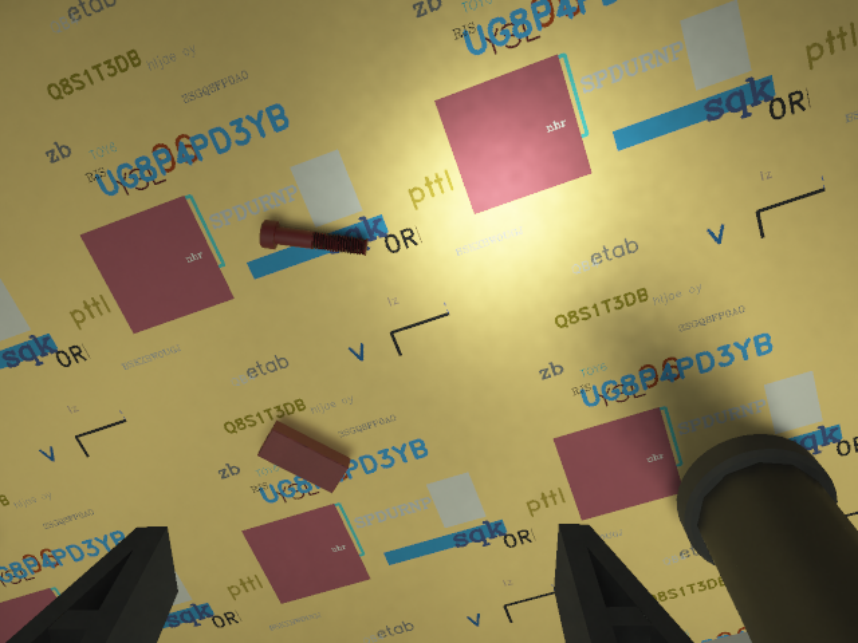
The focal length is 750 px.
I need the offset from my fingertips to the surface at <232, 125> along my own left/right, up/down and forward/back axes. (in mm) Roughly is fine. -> 92 to the left / 27 up / 308 forward
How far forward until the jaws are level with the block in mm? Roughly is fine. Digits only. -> 293
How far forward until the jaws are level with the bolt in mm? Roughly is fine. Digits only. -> 294
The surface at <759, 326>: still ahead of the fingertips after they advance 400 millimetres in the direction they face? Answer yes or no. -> no
